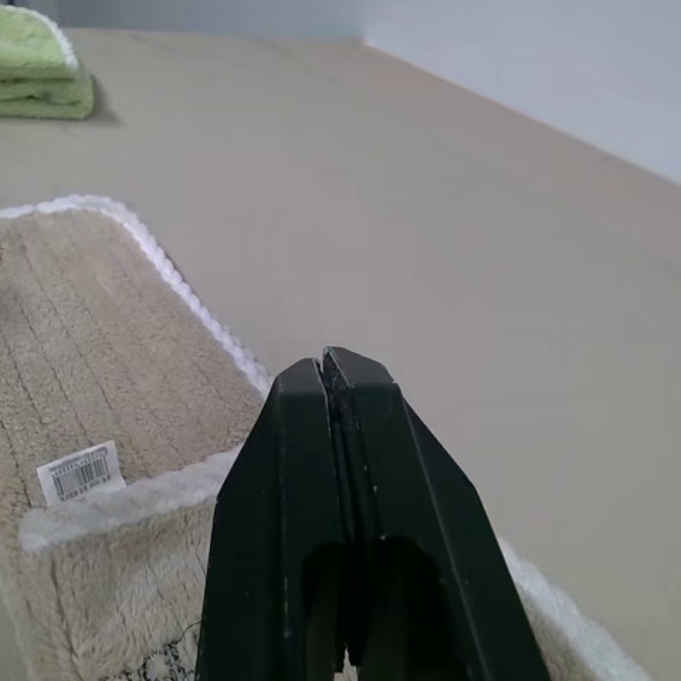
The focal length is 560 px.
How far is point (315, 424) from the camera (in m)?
0.072
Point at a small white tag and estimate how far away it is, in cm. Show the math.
Position in the image: (80, 473)
Endpoints: (42, 486), (118, 464)
Size in pixels = √((118 - 42)² + (486 - 464)²) = 79 px
Physical size ≈ 2.4 cm
Depth = focal length × physical size / size in pixels = 560 × 2.4 / 79 = 17.0 cm
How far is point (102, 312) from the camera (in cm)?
24.5
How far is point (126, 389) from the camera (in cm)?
21.1
